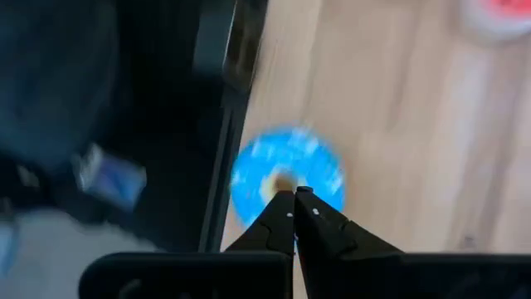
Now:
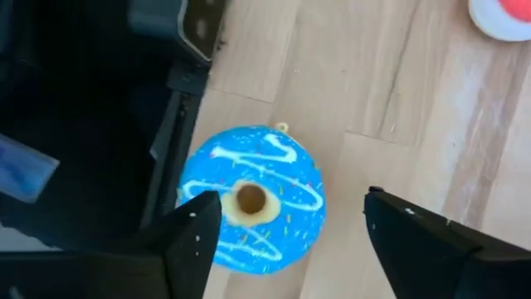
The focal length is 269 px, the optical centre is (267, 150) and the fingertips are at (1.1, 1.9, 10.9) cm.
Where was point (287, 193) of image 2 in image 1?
[312, 173]
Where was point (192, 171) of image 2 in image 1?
[240, 165]
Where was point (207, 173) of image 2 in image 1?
[251, 165]
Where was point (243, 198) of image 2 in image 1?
[280, 182]
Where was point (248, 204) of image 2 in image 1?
[283, 184]
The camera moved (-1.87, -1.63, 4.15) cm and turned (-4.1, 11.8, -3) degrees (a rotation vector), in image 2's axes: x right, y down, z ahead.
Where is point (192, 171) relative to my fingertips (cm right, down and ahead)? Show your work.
In image 1: (240, 165)
Lens distortion: small
Without the rotation = (240, 165) rotated by (4.1, -11.8, 3) degrees = (182, 143)
Disparity in y = 143 − 171 = -28 px
Pixels from centre = 143 − 150 = -7 px
Depth = (focal length × move down − pixels from centre × move ahead) ÷ disparity = (269 × (-1.63) − (-7) × 4.15) ÷ (-28) = (-438.47 − (-29.05)) ÷ (-28) = -409.42 ÷ (-28) = 14.6 cm
Right of the camera = (x − centre x) × depth ÷ focal length = (192 − 267) × 14.6 ÷ 269 = -4.1 cm
Down from the camera = (y − centre y) × depth ÷ focal length = (171 − 150) × 14.6 ÷ 269 = 1.1 cm
From the fingertips = (right, down, depth) − fingertips = (-4.1, 1.1, 14.6) − (1.1, 1.9, 10.9) = (-5.2, -0.8, 3.7) cm
Between the fingers? no
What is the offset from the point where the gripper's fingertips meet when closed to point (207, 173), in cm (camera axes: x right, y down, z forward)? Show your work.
In image 1: (251, 165)
Lens distortion: small
Without the rotation = (251, 165) rotated by (4.1, -11.8, 3) degrees = (194, 143)
Disparity in y = 143 − 173 = -30 px
Pixels from centre = 143 − 150 = -7 px
Depth = (focal length × move down − pixels from centre × move ahead) ÷ disparity = (269 × (-1.63) − (-7) × 4.15) ÷ (-30) = (-438.47 − (-29.05)) ÷ (-30) = -409.42 ÷ (-30) = 13.6 cm
Right of the camera = (x − centre x) × depth ÷ focal length = (207 − 267) × 13.6 ÷ 269 = -3.0 cm
Down from the camera = (y − centre y) × depth ÷ focal length = (173 − 150) × 13.6 ÷ 269 = 1.2 cm
From the fingertips = (right, down, depth) − fingertips = (-3.0, 1.2, 13.6) − (1.1, 1.9, 10.9) = (-4.1, -0.7, 2.7) cm
Between the fingers? no
